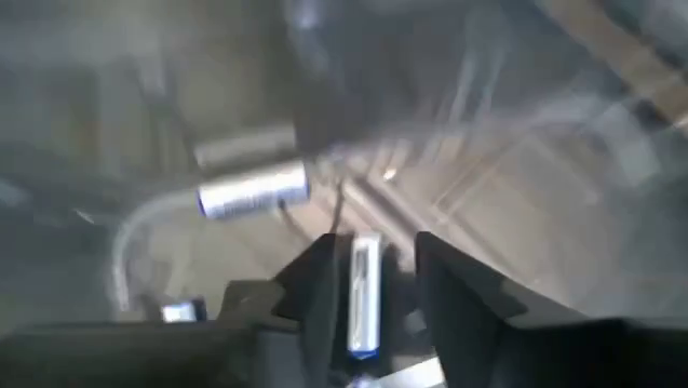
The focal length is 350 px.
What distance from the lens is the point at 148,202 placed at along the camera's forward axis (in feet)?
0.464

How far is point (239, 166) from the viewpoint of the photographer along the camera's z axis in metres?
0.145

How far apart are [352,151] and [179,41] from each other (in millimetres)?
93

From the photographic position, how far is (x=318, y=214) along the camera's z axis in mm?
139

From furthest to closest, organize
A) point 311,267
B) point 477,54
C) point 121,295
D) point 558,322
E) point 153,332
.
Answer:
point 477,54
point 121,295
point 311,267
point 558,322
point 153,332

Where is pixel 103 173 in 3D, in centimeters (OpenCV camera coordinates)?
(-10.1, -0.9, 14.7)

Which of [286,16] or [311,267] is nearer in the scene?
[311,267]

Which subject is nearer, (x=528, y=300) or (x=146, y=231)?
(x=528, y=300)

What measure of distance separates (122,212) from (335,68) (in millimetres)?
108

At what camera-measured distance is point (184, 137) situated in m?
0.150

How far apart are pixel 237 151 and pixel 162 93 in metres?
0.044

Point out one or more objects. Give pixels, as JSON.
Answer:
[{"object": "silvery battery", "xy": [363, 292]}]

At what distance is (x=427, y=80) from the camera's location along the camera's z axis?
15.4 centimetres

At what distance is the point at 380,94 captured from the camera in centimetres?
15.4

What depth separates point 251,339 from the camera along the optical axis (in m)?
0.034

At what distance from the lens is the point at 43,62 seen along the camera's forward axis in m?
0.155

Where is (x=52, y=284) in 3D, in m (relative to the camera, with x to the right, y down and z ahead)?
(-0.116, 0.036, 0.139)

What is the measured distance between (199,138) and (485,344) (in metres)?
0.133
